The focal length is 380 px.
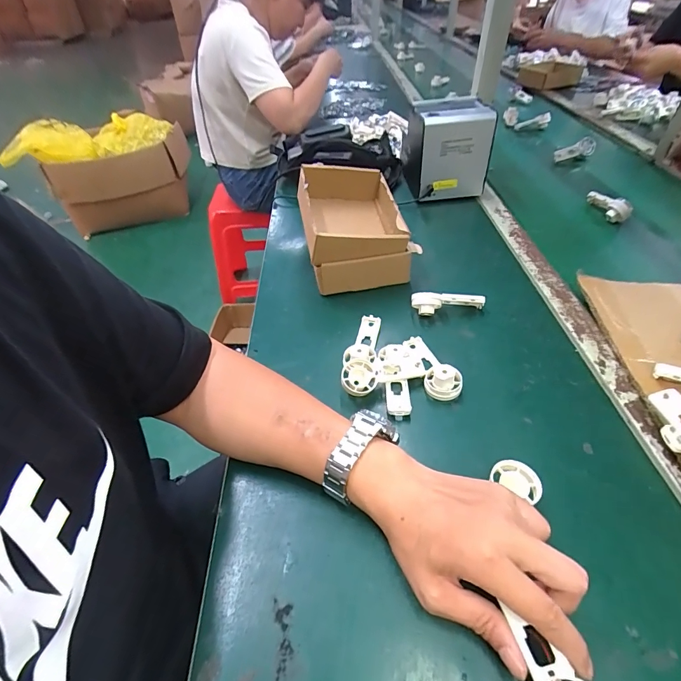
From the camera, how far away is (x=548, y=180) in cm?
93.7

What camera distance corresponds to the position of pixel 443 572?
26.0 cm

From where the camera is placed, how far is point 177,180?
208.0 cm

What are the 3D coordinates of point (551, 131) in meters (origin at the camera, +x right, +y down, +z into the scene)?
(0.606, -0.603, 1.105)

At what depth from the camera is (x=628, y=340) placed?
44.8 centimetres

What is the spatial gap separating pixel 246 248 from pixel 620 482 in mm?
1701

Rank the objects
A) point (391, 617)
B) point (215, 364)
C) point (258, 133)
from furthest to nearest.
point (258, 133) → point (215, 364) → point (391, 617)

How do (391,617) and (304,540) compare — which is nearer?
(391,617)

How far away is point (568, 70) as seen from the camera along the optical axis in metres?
1.428

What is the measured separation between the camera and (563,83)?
139.5cm

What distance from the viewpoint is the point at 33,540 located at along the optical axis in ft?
0.698

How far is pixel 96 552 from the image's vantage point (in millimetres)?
258

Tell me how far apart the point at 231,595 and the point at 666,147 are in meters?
1.169

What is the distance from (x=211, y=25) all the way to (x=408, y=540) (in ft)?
4.171

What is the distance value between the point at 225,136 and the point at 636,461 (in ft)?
4.027

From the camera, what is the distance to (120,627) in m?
0.272

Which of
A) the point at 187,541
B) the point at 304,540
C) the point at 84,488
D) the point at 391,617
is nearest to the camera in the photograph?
the point at 84,488

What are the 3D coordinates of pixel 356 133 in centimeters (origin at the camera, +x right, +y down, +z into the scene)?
(3.8, -50.8, 94.2)

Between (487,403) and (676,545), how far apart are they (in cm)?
18.1

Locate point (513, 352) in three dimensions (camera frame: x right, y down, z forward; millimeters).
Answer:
(207, 15, 458)

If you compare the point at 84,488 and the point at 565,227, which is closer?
the point at 84,488

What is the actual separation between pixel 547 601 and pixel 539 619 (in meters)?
0.011

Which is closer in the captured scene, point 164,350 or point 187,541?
point 164,350
